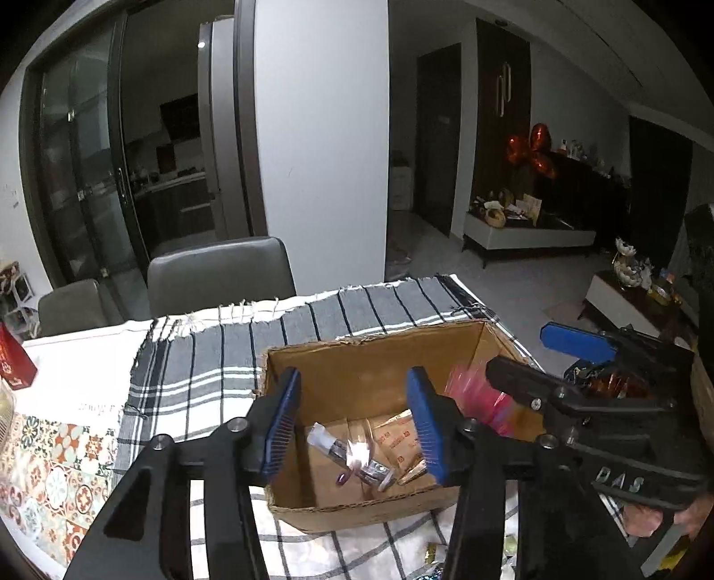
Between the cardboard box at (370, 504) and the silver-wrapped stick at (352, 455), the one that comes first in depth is the cardboard box.
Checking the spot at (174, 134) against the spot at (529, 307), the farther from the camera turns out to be the spot at (174, 134).
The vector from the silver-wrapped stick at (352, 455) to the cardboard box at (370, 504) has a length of 0.15 m.
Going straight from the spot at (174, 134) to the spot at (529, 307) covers 4.16 m.
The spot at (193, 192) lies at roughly 2.56 m from the camera.
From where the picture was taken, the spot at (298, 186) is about 1.14 m away.
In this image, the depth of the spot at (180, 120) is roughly 2.26 m.
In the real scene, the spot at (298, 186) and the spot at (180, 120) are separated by 2.72 m, point to point.
